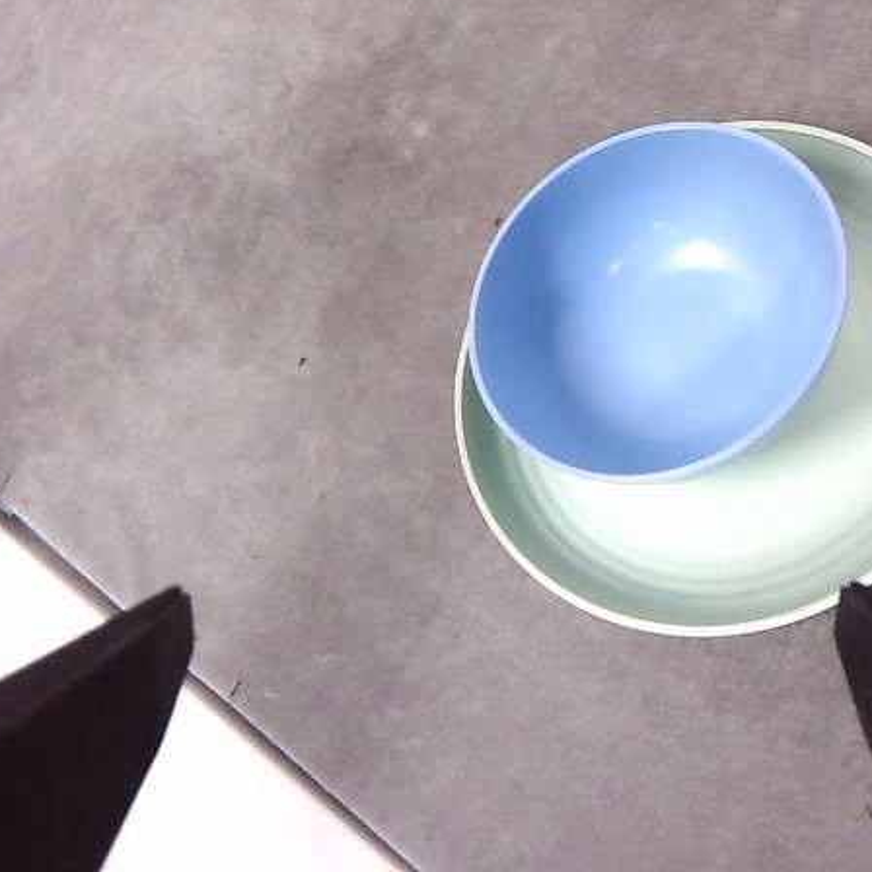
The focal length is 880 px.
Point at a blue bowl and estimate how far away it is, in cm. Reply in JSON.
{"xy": [656, 316], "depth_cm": 35.9}
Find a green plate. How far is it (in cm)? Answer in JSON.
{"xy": [752, 545], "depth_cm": 31.7}
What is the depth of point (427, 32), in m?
0.48
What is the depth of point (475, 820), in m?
0.33
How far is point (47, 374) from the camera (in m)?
0.53
